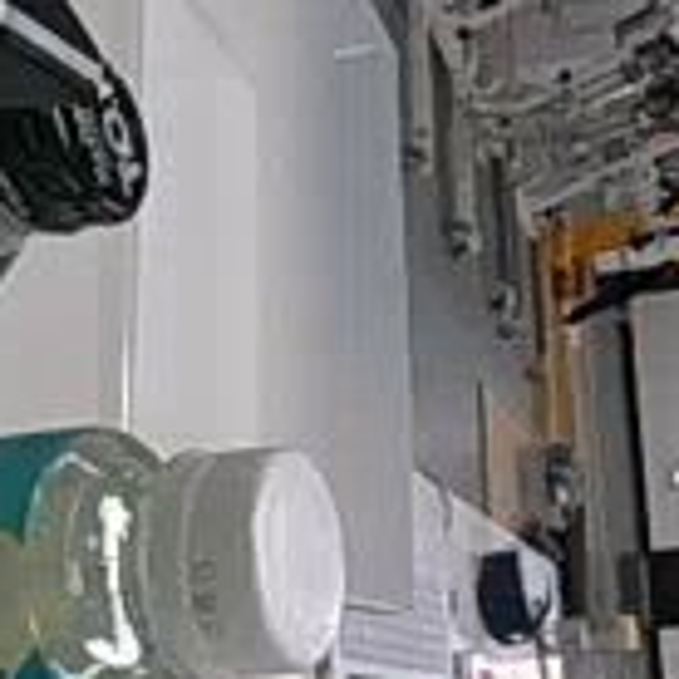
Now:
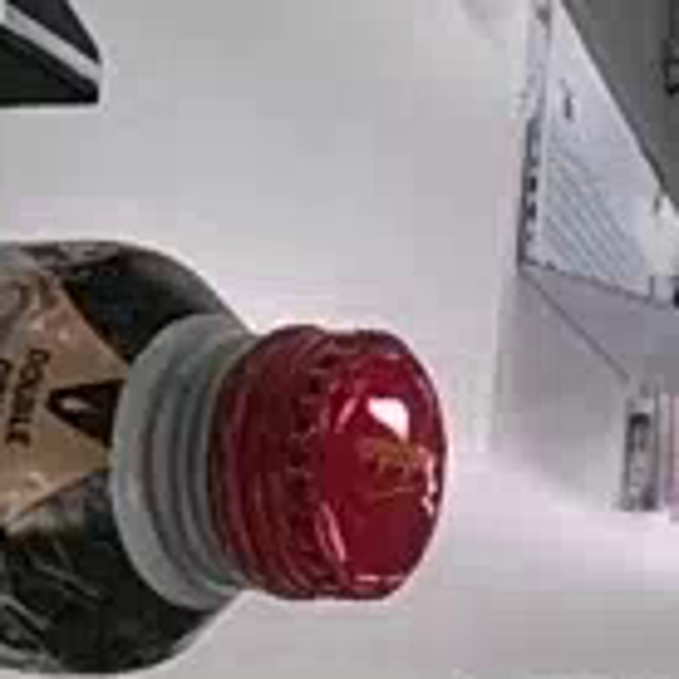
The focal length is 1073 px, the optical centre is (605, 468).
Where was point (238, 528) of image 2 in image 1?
out of view
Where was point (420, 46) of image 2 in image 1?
out of view
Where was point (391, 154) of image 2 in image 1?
out of view
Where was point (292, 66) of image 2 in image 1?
out of view
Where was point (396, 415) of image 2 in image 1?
out of view
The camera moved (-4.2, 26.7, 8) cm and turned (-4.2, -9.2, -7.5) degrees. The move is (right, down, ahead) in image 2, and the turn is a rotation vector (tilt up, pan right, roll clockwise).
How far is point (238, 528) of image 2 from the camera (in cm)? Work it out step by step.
Match in image 1: out of view, so can't triangulate
Depth: about 13.7 cm
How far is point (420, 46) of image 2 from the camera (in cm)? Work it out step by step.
Match in image 1: out of view, so can't triangulate
Depth: about 44.8 cm
